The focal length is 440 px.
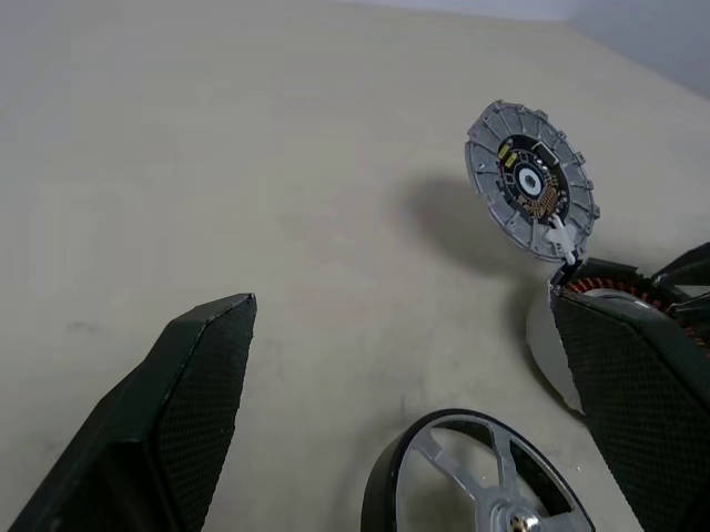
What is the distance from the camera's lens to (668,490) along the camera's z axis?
65 millimetres

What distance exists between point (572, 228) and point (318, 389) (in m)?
0.132

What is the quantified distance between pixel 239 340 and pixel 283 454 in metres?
0.054

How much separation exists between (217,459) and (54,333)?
9.6 cm

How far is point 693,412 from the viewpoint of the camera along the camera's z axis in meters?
0.065

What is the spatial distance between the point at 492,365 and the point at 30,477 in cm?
15.0

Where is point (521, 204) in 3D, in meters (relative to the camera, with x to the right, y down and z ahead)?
(0.071, -0.027, 0.187)

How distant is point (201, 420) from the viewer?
2.73 inches

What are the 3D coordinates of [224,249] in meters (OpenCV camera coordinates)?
(-0.054, -0.007, 0.181)

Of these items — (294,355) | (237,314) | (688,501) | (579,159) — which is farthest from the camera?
(579,159)

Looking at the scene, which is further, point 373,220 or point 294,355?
point 373,220

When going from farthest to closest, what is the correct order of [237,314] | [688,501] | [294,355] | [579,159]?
[579,159], [294,355], [237,314], [688,501]

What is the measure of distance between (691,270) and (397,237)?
136mm

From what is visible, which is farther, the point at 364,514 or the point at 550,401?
the point at 550,401

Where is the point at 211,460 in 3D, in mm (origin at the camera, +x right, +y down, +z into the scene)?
(-24, 33, 73)

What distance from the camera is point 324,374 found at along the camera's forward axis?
0.498 ft

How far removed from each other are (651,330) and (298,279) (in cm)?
13.1

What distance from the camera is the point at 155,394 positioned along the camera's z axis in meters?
0.060

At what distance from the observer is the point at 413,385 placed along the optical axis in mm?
157

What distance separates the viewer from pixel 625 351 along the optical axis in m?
0.074

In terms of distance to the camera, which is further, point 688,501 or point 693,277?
point 693,277

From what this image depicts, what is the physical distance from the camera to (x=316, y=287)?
0.588ft

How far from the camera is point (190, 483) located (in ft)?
0.214
